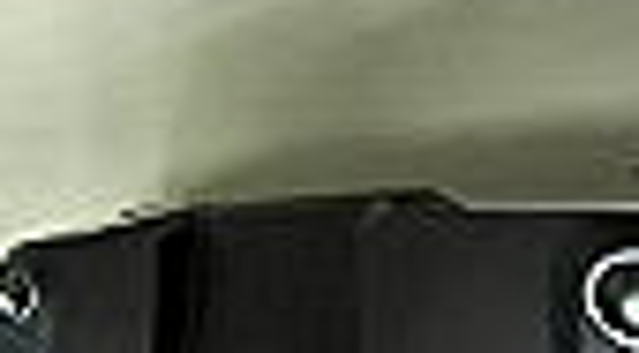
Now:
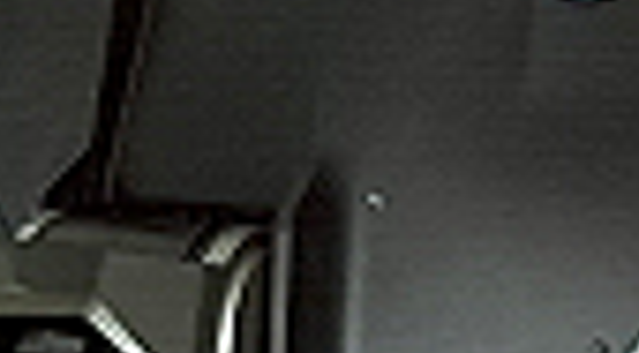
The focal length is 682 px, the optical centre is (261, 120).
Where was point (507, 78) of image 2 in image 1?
out of view
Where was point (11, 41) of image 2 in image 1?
[63, 329]
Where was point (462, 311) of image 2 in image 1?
out of view
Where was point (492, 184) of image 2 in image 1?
out of view
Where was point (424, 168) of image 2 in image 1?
out of view
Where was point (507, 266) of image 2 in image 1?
out of view
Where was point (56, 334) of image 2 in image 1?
out of view
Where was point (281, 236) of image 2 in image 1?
out of view
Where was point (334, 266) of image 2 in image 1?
out of view
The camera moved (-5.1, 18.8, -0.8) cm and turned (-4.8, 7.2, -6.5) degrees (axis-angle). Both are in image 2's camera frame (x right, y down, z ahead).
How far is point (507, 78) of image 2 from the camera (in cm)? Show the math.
Match in image 1: out of view, so can't triangulate
Depth ≈ 42.5 cm
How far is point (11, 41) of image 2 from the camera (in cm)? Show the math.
Match in image 1: (63, 329)
Lens distortion: small
Corrected for the turn = (63, 329) rotated by (4.8, -7.2, 6.5) degrees = (-49, 247)
Shift in y = 247 - 41 = 206 px
Pixels from centre = 247 - 120 = 127 px
Depth = (focal length * move down - pixels from centre * move ahead) / shift = (682 * 18.8 - 127 * (-0.8)) / 206 = (12821.6 - (-101.6)) / 206 = 12923.2 / 206 = 62.7 cm
